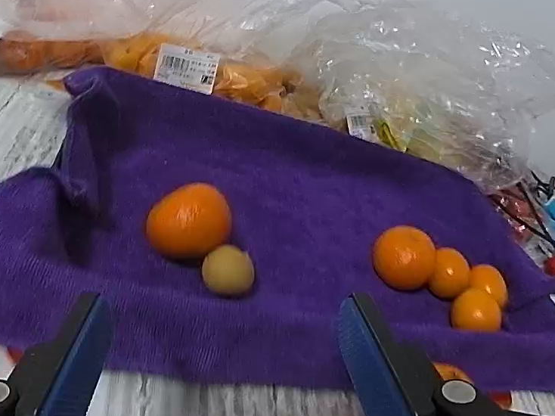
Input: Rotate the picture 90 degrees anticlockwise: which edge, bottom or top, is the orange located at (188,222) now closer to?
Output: bottom
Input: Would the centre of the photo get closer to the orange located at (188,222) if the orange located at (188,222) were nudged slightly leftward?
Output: no
